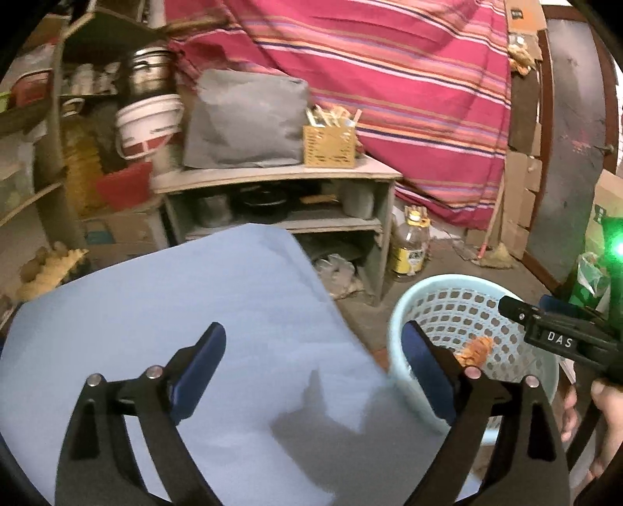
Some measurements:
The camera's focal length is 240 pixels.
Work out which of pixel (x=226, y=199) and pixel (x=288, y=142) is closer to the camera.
pixel (x=288, y=142)

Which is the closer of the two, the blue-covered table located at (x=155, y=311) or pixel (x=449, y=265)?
The blue-covered table located at (x=155, y=311) is the nearer one.

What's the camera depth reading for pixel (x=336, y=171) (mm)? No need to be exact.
About 684 millimeters.

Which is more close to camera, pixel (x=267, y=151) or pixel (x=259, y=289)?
Pixel (x=259, y=289) is in front.

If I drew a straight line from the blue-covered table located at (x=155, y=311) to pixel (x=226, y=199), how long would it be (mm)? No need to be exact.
Roughly 602 millimeters in a straight line.

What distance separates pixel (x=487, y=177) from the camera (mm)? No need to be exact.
Looks like 1118 millimeters.

